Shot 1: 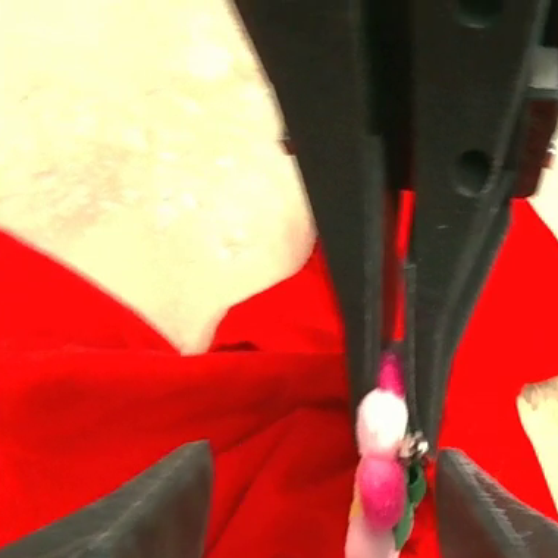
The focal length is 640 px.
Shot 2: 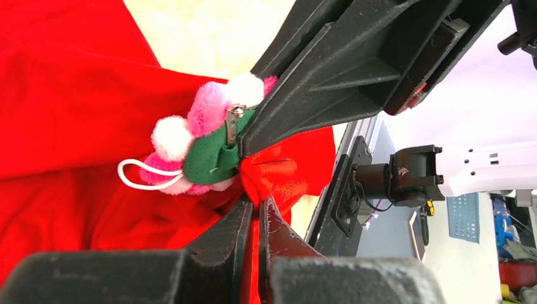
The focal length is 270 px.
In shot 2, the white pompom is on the left.
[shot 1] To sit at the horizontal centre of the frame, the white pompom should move left.
